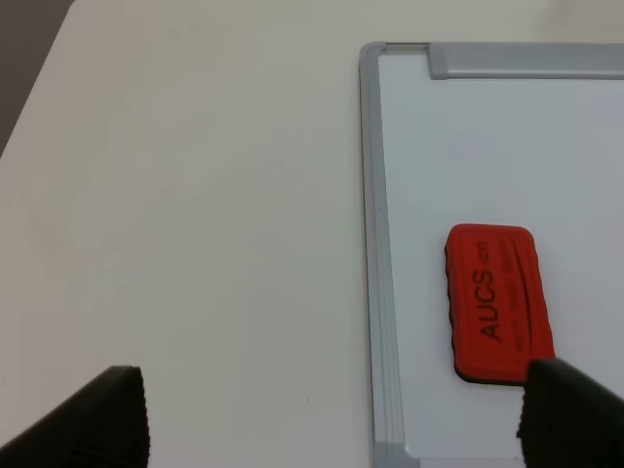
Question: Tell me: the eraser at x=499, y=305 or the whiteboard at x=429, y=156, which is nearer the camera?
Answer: the eraser

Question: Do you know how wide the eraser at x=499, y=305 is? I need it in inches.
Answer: approximately 2.3 in

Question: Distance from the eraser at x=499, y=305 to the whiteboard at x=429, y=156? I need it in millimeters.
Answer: approximately 159 mm

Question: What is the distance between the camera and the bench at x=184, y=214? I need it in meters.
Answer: approximately 0.449 m

